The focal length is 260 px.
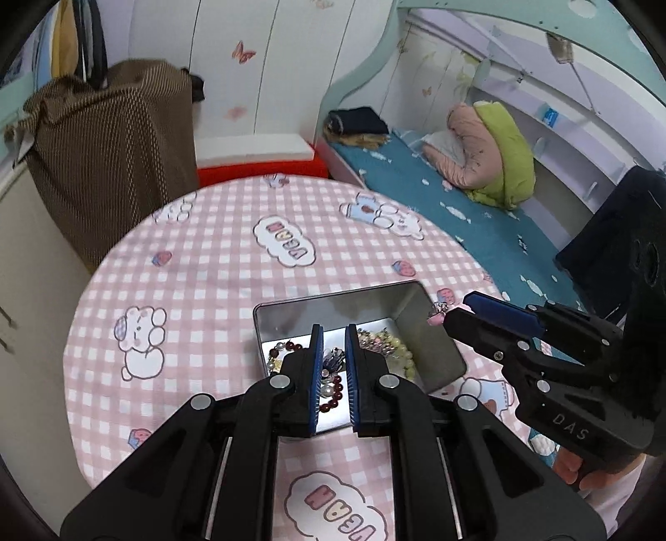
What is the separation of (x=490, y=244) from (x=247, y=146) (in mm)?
1240

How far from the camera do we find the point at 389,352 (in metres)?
0.229

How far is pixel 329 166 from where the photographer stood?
4.345ft

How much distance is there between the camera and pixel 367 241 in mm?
343

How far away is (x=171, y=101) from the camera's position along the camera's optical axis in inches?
21.86

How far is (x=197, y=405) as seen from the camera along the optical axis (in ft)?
0.203

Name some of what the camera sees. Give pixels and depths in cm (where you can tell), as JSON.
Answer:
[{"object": "dark red beads", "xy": [331, 403], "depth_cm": 19.4}, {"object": "tin", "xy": [441, 333]}]

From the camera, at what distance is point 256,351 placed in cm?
21.4

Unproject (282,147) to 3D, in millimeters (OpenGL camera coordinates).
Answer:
(-258, 610, -1187)

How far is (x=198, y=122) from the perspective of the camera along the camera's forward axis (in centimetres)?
107.2

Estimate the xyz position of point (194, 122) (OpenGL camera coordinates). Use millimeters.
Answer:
(-743, 771, -1056)

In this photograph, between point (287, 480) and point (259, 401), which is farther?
point (287, 480)

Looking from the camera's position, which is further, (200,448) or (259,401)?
(259,401)

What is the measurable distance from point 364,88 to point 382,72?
0.159 m

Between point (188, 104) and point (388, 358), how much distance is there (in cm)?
104.1

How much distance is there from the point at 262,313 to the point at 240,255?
0.125 m

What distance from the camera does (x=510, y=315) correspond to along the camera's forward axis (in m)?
0.130

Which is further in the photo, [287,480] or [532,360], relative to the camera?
[287,480]
